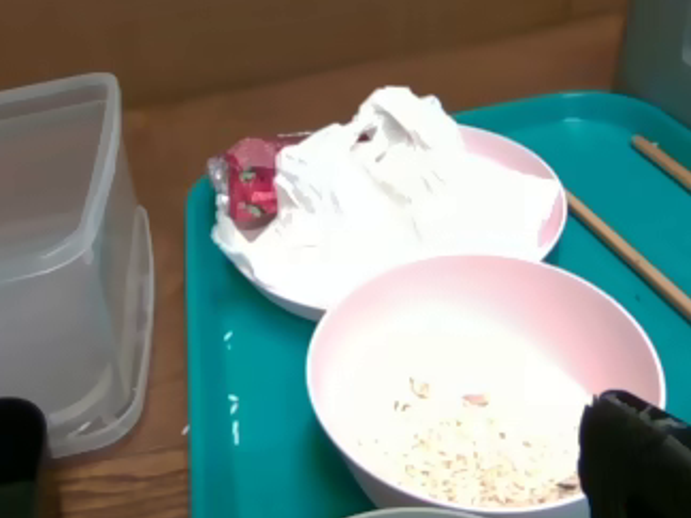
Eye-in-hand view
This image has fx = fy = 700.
Query: Which way should the wrist camera pan, left or right, to bring the rice scraps @ column 476, row 452 to the middle of the image?
A) left
B) right
Result: B
Query: With columns numbered from the right edge, is the column shift that would bring the rice scraps @ column 476, row 452 to the centre negative or positive?
A) negative
B) positive
Result: B
